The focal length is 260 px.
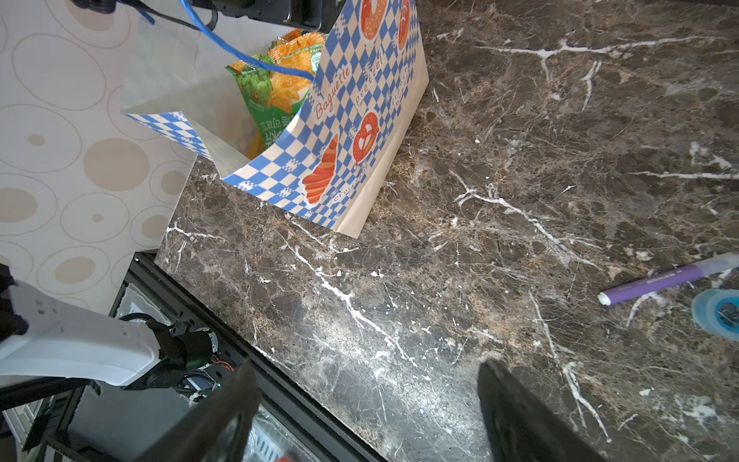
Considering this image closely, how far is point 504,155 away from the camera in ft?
1.256

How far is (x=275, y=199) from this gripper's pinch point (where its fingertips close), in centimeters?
17.5

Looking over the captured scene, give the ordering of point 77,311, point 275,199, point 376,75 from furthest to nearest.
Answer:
point 77,311 → point 376,75 → point 275,199

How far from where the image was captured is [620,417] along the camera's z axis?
302 mm

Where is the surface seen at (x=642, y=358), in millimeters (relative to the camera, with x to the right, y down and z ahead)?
(322, 141, 302)

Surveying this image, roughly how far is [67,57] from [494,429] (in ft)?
2.357

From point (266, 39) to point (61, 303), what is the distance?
39.1 centimetres

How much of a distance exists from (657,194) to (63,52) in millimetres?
894

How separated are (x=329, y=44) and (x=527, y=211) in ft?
1.066

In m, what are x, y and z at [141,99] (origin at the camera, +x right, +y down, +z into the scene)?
(-0.217, -0.115, 0.247)

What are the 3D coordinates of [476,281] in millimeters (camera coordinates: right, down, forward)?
(155, 69, 370)

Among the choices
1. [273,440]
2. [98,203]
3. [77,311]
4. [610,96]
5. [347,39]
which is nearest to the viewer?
[347,39]

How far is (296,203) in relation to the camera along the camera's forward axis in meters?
0.255

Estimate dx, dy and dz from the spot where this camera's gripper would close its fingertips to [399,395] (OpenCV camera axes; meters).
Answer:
(0.047, 0.179, 0.289)

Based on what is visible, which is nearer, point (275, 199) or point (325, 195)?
point (275, 199)

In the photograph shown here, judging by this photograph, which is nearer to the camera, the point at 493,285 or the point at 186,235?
the point at 493,285

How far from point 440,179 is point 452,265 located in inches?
4.94

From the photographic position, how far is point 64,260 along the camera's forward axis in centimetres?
51.8

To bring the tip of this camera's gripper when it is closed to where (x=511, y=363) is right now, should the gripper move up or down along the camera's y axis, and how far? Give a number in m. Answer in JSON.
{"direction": "down", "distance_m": 0.115}

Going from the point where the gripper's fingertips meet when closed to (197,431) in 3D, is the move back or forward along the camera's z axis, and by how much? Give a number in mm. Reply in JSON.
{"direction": "back", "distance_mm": 30}

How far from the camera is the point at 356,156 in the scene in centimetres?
28.2

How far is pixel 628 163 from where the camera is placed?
333mm

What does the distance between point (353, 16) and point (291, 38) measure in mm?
230

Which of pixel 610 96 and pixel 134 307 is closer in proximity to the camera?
pixel 610 96

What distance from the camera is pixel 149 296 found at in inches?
23.03

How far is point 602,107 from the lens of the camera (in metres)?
0.351

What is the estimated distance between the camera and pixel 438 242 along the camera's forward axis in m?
0.396
